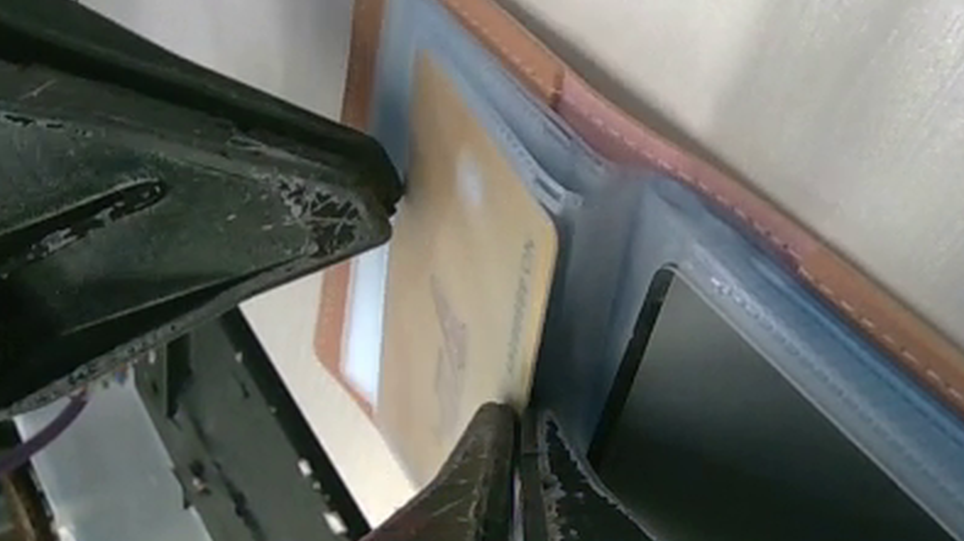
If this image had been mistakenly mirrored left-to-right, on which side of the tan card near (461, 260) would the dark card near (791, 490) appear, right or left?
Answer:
left
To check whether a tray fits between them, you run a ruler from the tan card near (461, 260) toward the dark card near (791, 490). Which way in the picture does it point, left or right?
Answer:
right
